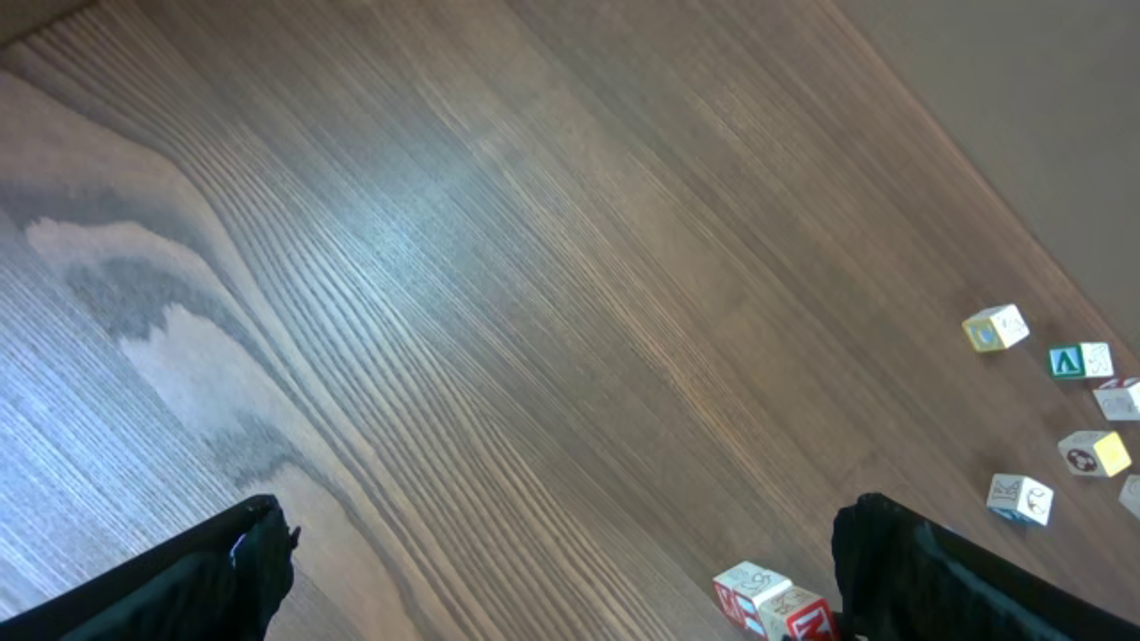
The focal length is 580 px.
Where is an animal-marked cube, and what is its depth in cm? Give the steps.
Location: (1094, 453)
Endpoints: (1094, 431), (1094, 476)
Apparent size = 476 − 431 = 45 px
Real size ≈ 3.8 cm
Distance from the camera = focal length × real size / apparent size = 580 × 3.8 / 45 = 49.0 cm
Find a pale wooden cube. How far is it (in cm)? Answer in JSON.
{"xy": [750, 584], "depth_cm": 38.5}
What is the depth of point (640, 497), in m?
0.423
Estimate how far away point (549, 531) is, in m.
0.405
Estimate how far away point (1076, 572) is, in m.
0.492
